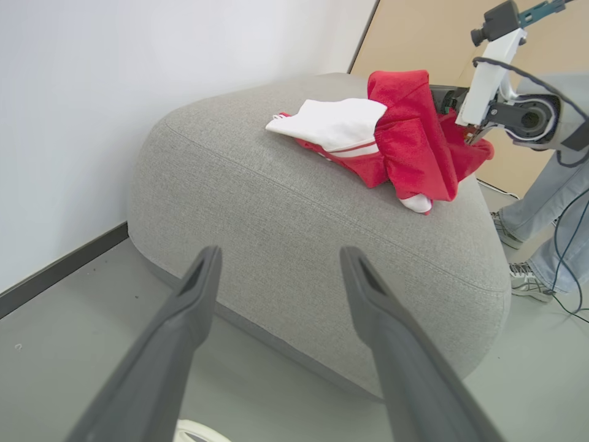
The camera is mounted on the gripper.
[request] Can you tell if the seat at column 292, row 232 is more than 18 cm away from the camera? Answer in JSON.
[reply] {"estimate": true}
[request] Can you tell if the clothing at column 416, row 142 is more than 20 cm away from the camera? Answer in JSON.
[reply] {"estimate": true}
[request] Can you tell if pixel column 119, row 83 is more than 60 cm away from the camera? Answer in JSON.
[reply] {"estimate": false}
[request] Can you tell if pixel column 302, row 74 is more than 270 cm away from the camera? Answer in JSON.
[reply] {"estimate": false}
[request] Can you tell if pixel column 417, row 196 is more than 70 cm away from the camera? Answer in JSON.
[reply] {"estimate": false}
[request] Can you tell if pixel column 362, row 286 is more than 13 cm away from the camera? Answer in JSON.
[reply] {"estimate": false}
